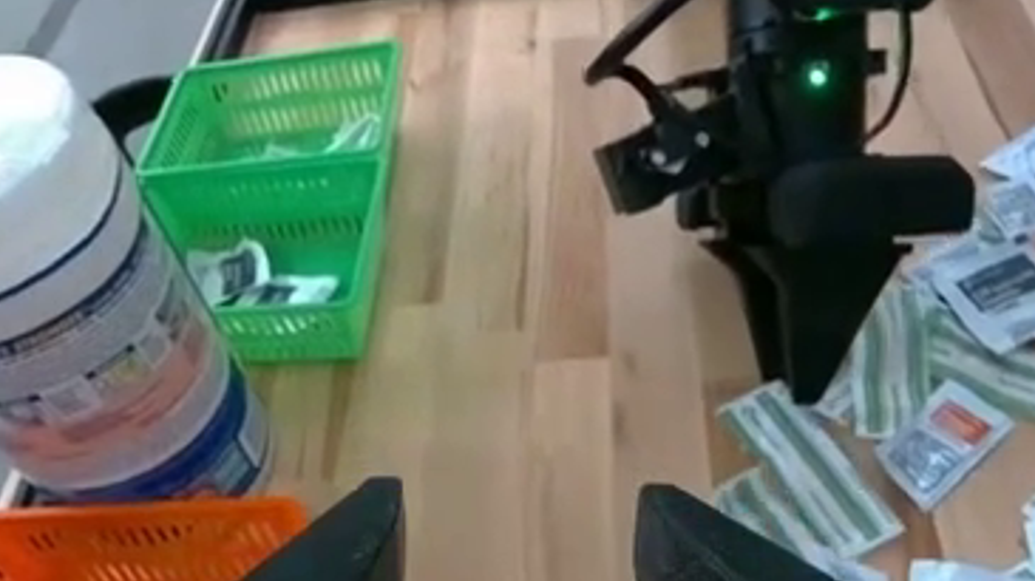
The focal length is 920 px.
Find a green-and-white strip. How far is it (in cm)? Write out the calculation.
Pixel: (854, 522)
Opposite edges: (748, 393), (872, 545)
Size in the image = sqrt((872 - 748)**2 + (545 - 393)**2) = 196 px
Real size ~ 8.9 cm
Distance = focal length * real size / size in the image = 920 * 8.9 / 196 = 41.8 cm
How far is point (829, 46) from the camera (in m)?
0.36
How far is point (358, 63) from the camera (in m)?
0.62
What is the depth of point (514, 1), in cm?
71.8
